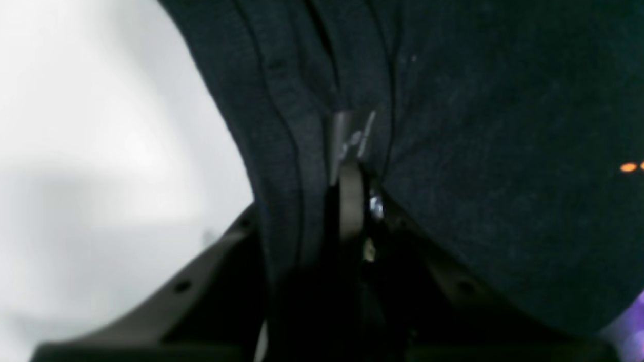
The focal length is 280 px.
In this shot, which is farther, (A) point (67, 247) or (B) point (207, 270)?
(A) point (67, 247)

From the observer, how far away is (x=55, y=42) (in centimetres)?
10.9

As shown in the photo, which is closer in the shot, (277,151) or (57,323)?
(277,151)

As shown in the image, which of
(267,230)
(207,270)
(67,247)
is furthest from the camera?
(67,247)

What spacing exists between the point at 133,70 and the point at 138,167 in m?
0.039

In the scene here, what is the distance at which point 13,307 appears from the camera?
0.132 m

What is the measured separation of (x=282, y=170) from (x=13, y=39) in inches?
4.79

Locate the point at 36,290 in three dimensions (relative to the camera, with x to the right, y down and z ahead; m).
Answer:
(-0.135, 0.052, 0.130)

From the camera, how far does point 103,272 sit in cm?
12.9

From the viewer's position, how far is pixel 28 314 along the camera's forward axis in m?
0.133

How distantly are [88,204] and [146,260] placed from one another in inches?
1.36

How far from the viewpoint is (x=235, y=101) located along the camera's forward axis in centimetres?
9.3

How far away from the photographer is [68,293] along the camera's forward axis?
5.15 inches

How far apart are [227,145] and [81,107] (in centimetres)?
6.0

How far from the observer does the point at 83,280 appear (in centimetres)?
12.9

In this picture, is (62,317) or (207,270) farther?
(62,317)

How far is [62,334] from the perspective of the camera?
0.135 m

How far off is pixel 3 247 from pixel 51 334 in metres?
0.048

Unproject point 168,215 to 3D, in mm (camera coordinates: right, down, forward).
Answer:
(-68, 15, 124)

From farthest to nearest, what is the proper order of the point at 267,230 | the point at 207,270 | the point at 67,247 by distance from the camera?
the point at 67,247, the point at 267,230, the point at 207,270

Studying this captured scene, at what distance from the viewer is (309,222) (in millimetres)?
97

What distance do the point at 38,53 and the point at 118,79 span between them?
33mm

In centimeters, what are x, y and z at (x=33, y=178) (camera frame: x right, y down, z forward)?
(-12.2, -0.1, 11.8)
